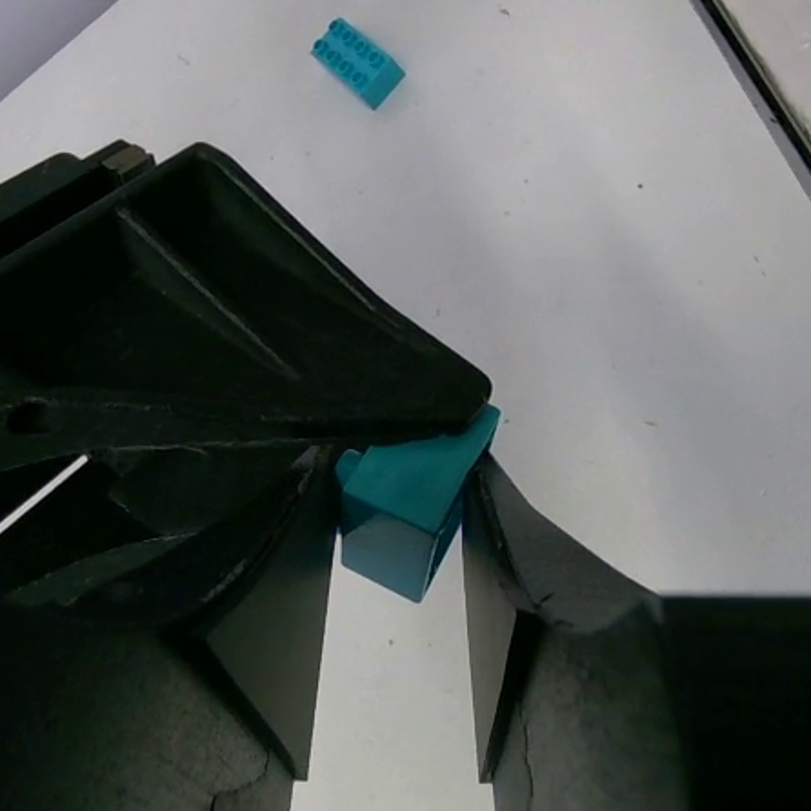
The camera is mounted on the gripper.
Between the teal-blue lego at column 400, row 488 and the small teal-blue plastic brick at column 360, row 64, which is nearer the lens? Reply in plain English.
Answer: Between the small teal-blue plastic brick at column 360, row 64 and the teal-blue lego at column 400, row 488, the lens is nearest to the teal-blue lego.
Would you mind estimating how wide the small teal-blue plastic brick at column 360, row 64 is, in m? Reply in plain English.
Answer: A grasp on the small teal-blue plastic brick at column 360, row 64 requires a jaw opening of about 0.030 m.
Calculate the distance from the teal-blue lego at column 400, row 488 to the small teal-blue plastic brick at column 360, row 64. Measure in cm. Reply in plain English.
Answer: A straight line from the teal-blue lego at column 400, row 488 to the small teal-blue plastic brick at column 360, row 64 would be 40.0 cm long.
